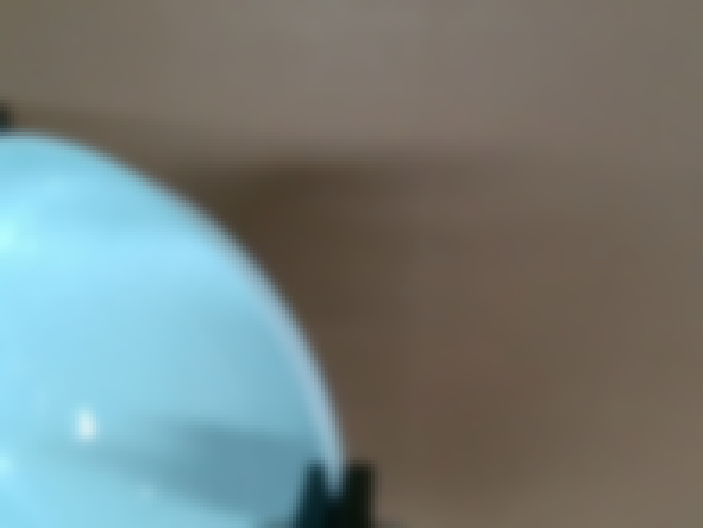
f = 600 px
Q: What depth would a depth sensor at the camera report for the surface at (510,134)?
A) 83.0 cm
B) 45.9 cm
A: B
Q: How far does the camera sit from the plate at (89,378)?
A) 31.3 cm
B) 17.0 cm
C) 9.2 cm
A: B
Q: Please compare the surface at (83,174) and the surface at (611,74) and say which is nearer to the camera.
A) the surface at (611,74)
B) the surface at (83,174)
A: B
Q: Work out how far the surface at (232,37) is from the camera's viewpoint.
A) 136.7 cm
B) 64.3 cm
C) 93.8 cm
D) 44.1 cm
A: D
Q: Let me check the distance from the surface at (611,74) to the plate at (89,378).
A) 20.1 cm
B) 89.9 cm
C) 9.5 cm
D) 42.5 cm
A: D
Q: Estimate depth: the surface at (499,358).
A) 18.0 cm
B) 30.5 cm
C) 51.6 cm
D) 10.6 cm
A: C
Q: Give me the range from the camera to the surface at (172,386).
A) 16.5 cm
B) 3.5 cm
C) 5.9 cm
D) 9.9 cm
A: A
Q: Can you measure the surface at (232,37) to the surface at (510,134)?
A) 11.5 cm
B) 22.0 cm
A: B
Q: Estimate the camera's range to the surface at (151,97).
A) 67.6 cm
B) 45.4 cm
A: B
